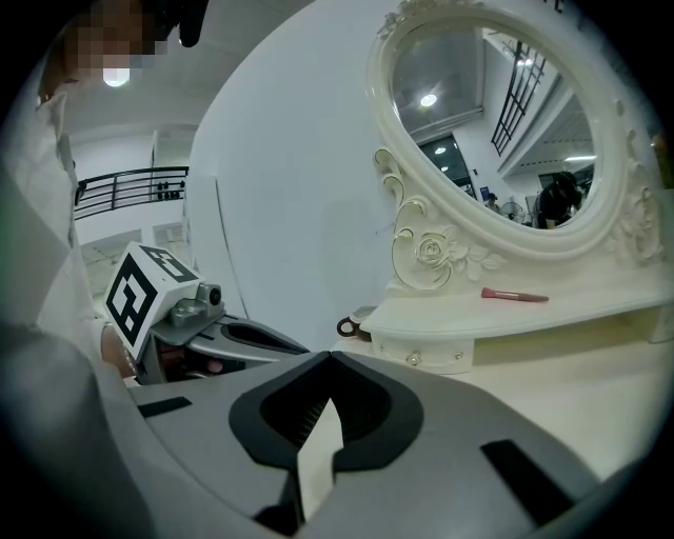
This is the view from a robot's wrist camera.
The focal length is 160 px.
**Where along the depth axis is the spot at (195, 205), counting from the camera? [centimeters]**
87.5 cm

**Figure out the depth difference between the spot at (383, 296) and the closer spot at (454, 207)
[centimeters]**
17.6 cm

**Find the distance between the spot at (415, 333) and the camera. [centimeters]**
20.1 cm

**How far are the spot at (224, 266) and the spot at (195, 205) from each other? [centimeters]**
51.2 cm

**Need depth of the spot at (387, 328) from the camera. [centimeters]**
23.4 cm

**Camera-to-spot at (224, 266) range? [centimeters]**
100.3 cm

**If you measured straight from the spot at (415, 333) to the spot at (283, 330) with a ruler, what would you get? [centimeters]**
71.3 cm

